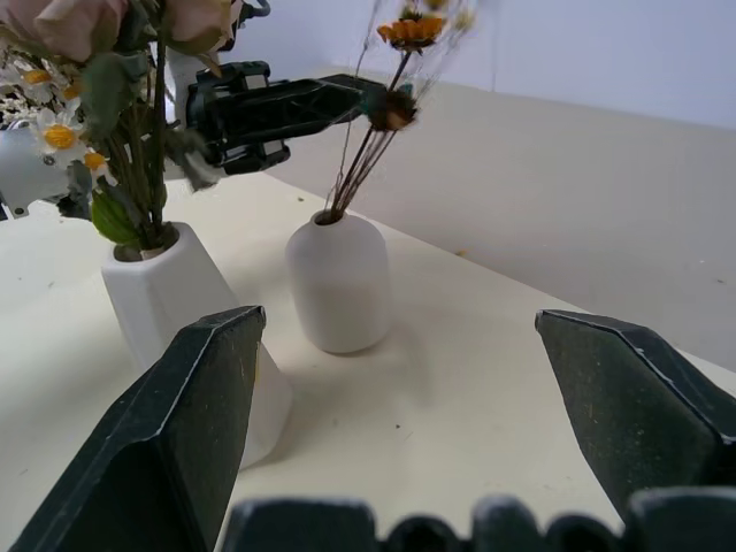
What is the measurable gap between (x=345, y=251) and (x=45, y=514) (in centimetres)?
24.2

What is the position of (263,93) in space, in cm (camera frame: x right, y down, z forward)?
(-5.1, -9.5, 23.5)

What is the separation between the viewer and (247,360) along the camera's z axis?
9.5 centimetres

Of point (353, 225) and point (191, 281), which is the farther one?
point (353, 225)

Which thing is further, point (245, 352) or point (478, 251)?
point (478, 251)

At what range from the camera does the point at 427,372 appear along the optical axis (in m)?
0.315

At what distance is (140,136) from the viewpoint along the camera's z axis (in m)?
0.198

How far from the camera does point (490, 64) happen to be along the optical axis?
2.435ft

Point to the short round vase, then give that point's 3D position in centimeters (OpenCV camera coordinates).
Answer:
[336, 280], at (-1.6, 0.3, 29.1)

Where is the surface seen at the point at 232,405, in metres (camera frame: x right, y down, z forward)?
(-0.023, 0.024, 0.082)

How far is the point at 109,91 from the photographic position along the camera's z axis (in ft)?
0.537

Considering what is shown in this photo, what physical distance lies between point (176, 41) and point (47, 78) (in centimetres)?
4.9

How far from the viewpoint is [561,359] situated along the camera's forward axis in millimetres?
94

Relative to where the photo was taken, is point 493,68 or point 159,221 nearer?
point 159,221

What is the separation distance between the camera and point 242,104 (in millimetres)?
238

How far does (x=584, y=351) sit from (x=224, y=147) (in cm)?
21.9

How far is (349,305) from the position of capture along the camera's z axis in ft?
0.984

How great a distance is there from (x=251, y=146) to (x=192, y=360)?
0.205 metres
